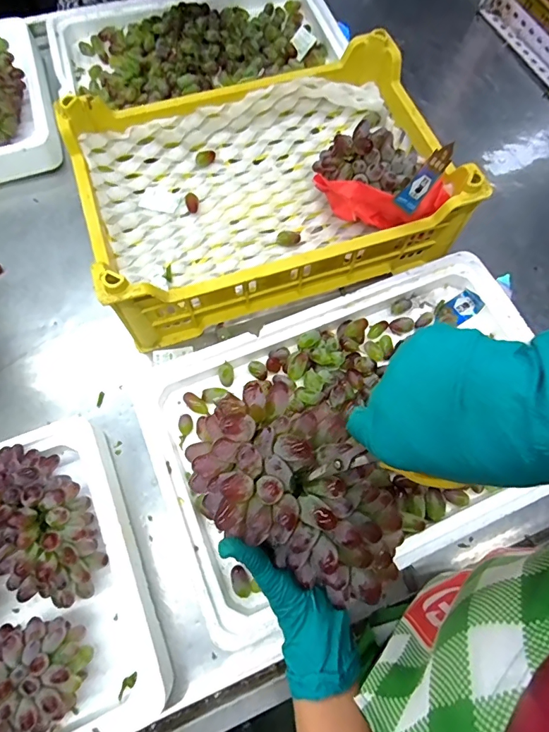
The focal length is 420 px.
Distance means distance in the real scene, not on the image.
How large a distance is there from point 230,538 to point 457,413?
0.19 metres

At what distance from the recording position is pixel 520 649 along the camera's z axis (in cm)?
18.5

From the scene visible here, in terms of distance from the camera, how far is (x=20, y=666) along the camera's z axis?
14.15 inches

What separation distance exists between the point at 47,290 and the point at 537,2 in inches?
71.25

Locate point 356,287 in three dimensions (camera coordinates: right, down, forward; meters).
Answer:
(0.115, -0.111, 0.592)

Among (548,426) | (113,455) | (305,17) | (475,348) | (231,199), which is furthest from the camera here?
(305,17)

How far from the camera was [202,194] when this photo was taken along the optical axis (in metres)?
0.59

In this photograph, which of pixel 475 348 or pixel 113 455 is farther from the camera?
pixel 113 455

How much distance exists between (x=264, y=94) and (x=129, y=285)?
380 millimetres

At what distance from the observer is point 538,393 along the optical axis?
156 mm

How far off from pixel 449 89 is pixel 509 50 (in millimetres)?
195

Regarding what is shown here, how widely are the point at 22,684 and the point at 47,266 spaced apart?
501 millimetres

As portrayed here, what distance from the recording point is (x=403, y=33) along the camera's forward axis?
0.85 metres

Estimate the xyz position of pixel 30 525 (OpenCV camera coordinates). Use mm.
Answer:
(-226, 148, 390)

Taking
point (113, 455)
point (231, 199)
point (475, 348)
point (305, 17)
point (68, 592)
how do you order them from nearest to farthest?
point (475, 348) → point (68, 592) → point (113, 455) → point (231, 199) → point (305, 17)

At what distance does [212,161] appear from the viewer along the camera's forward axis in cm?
61.8

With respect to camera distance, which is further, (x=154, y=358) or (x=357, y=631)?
(x=154, y=358)

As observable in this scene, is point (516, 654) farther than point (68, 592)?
No

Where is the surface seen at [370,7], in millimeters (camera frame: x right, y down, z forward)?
(204, -761, 890)

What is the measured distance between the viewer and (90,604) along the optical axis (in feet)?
1.42

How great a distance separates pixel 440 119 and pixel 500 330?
0.45 metres

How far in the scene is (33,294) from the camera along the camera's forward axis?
593 mm

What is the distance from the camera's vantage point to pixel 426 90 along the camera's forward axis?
2.593 feet
